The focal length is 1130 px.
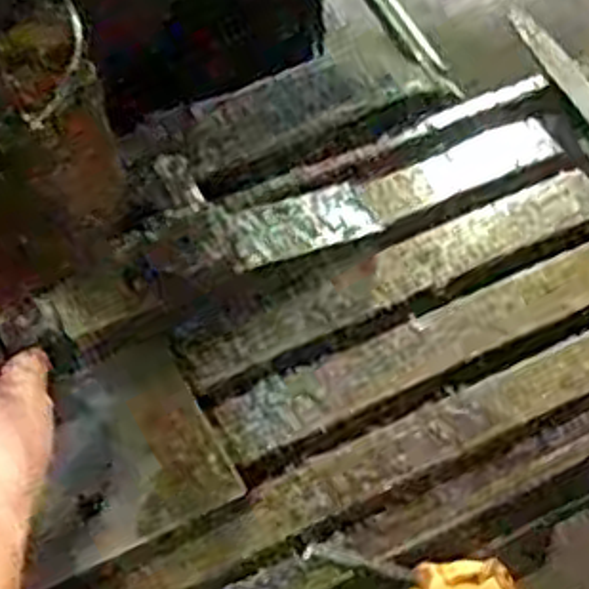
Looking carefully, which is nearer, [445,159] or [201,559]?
[201,559]

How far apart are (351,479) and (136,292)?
0.140m

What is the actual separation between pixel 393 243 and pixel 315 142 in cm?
7.8

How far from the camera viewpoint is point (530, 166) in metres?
0.642

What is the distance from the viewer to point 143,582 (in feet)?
1.617

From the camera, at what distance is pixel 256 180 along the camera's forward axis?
63.5 cm

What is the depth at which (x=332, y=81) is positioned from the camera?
660 millimetres

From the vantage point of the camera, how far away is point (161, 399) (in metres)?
0.543

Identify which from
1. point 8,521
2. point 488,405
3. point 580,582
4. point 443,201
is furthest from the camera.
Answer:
point 580,582

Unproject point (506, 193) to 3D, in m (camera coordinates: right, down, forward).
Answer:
(0.119, -0.057, 0.634)

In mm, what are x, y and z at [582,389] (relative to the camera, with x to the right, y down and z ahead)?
(140, 46, 539)

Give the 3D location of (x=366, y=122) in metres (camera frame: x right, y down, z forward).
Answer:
(0.043, -0.098, 0.660)

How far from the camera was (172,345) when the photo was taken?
0.564 m

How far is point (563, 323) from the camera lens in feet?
1.906

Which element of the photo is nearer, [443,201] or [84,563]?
[84,563]

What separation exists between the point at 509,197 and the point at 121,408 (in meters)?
0.246

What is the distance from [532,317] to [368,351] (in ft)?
0.290

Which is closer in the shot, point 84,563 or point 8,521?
point 8,521

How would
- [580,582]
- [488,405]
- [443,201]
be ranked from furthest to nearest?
[580,582], [443,201], [488,405]

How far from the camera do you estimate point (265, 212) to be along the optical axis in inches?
22.55

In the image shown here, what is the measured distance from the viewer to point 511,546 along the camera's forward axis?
57.8 centimetres

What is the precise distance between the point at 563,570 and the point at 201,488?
992mm

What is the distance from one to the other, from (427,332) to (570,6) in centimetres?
172.0
